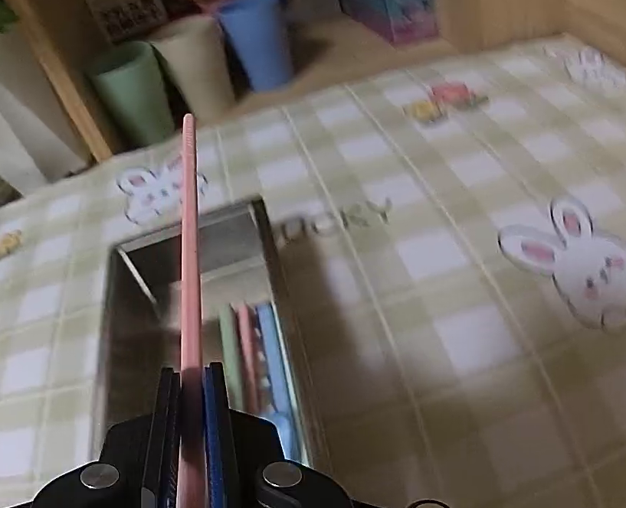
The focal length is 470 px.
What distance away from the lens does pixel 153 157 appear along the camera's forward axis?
16.32 inches

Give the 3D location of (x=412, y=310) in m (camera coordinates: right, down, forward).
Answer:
(0.053, 0.028, 0.243)

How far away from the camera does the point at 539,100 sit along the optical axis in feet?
1.196

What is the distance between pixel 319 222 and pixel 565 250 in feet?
0.517

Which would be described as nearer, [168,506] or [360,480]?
[168,506]

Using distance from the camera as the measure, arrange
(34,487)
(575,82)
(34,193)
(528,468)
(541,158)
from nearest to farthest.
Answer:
(528,468) < (34,487) < (541,158) < (575,82) < (34,193)

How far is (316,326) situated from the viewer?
247mm

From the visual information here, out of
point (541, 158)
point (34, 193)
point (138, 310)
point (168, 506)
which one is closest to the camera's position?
point (168, 506)

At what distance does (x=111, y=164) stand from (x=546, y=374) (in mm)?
405

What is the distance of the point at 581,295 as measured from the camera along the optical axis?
22.7 cm

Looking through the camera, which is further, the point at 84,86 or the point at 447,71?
the point at 447,71

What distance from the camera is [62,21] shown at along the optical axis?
381 millimetres

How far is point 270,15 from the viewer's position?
1.484 ft

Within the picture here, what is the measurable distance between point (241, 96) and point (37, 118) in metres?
0.227

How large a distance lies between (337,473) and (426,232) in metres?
0.151

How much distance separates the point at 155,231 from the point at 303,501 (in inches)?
8.78

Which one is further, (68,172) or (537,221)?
(68,172)

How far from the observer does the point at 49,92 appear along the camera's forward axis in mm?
403

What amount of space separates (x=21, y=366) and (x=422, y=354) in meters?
0.245

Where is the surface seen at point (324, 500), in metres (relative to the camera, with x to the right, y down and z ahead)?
(0.004, 0.040, 0.072)

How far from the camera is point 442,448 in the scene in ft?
0.615

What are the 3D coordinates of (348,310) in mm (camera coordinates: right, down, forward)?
(19, 30, 250)

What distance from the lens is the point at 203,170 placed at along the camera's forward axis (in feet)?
1.246
